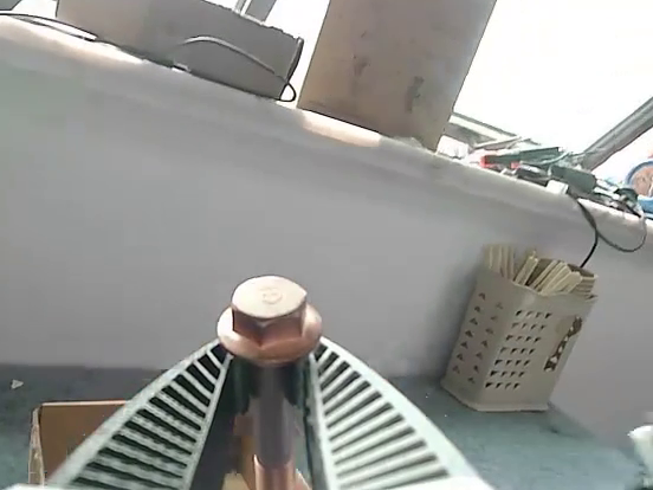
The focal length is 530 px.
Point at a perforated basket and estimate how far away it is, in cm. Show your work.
Pixel: (517, 337)
Edges: (461, 327), (564, 363)
Span in pixels = √((564 - 461)² + (363 - 327)²) = 109 px
True span ≈ 13.8 cm
Depth = focal length × true span / span in pixels = 530 × 13.8 / 109 = 67.1 cm
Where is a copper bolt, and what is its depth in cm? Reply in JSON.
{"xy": [271, 318], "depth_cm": 11.1}
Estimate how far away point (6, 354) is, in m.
0.455
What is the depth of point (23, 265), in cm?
43.3
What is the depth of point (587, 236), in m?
0.704
